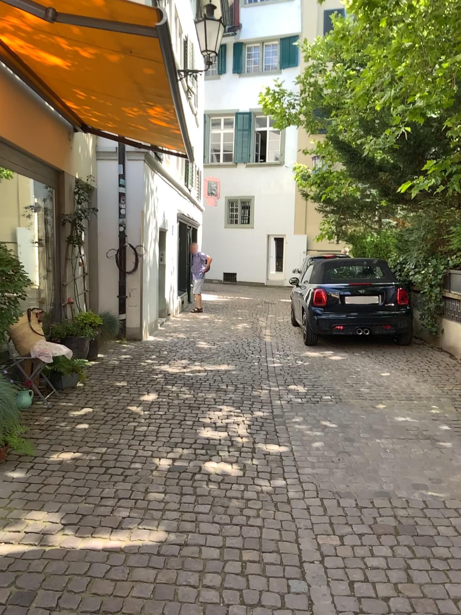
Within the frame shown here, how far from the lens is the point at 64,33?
10.9ft

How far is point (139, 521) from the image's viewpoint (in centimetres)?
272

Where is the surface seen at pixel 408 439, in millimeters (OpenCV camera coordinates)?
(1375, 1042, 3992)

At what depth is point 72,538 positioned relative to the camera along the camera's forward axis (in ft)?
8.29

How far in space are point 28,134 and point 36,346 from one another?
2.06m

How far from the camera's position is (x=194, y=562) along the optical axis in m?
2.39

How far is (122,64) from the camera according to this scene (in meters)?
3.72

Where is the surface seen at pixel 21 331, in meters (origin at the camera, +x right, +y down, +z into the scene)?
(-1.72, 0.21, 4.20)

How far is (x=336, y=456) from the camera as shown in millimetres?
3684

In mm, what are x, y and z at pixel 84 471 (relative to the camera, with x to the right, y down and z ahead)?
(-948, 1061, 3297)

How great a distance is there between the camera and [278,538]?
2.63m

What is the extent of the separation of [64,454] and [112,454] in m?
0.32

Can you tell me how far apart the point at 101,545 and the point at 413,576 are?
4.81ft

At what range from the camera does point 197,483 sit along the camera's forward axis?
10.5ft

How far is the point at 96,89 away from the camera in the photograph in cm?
454

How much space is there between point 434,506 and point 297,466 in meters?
0.92

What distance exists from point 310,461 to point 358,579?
1288mm
